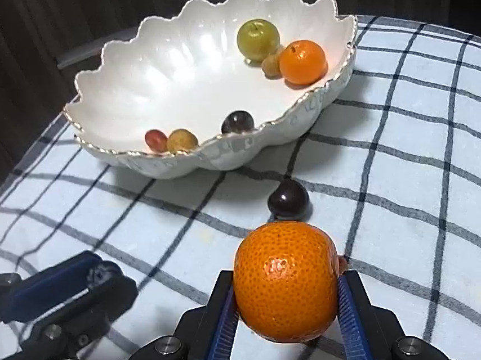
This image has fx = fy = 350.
Q: Say the depth of the mandarin. Use cm. Reply in plain English.
A: Approximately 10.3 cm.
Q: Check whether the width of the mandarin is under 1 cm.
A: No
